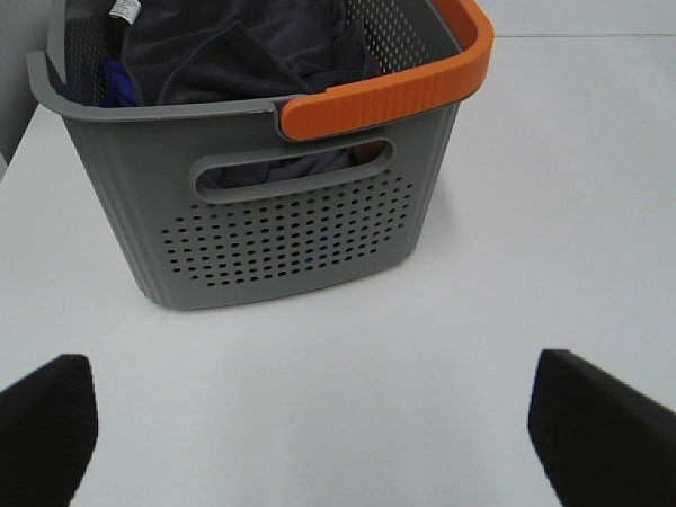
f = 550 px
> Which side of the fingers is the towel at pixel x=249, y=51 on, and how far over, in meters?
0.05 meters to the left
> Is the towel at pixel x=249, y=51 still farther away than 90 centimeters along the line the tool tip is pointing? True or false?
False
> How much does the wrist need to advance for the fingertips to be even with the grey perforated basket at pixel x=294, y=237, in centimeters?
~25 centimeters
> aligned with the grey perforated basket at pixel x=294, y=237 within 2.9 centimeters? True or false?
False
